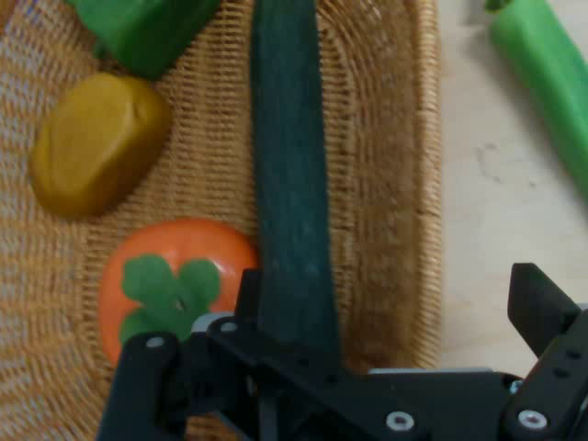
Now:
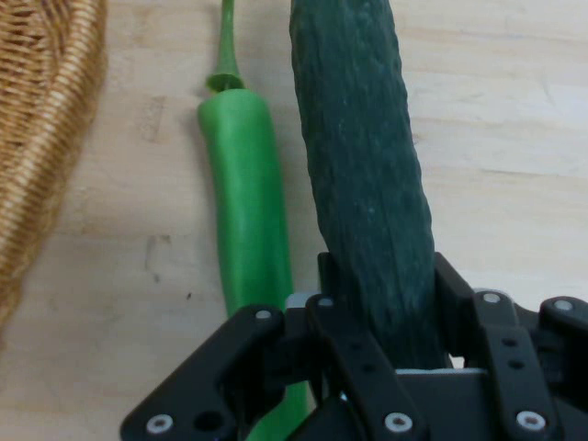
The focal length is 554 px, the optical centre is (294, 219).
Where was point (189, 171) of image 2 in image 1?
[487, 87]
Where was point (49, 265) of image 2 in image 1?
hidden
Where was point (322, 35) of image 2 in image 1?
out of view
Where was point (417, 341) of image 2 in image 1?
out of view
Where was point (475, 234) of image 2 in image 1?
out of view
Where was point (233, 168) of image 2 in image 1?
[546, 61]
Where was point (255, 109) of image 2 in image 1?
[542, 9]
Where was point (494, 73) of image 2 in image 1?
out of view
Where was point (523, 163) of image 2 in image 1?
out of view
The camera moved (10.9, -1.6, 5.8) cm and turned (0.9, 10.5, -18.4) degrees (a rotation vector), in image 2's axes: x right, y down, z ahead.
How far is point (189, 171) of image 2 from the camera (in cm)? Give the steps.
Same point in image 1: (487, 87)
Lens distortion: small
Without the rotation = (487, 87) rotated by (-0.9, -10.5, 18.4) degrees = (408, 151)
Parallax in x = 408 - 189 = 219 px
Pixels from centre = 408 - 294 = 114 px
Depth = (focal length * move right - pixels from centre * move ahead) / parallax = (554 * 10.9 - 114 * 5.8) / 219 = (6038.6 - 661.2) / 219 = 5377.4 / 219 = 24.6 cm
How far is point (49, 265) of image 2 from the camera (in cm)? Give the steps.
Same point in image 1: hidden, so can't triangulate
Depth by eye: about 23.9 cm
